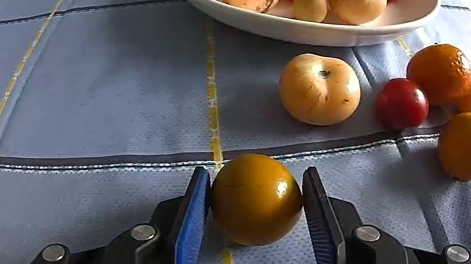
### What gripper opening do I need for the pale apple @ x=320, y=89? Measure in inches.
1.8 inches

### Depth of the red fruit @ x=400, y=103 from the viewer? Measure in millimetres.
158 millimetres

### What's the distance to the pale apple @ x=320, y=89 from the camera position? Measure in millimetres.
155 millimetres

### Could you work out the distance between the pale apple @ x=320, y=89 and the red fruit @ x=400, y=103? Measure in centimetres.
4.8 centimetres

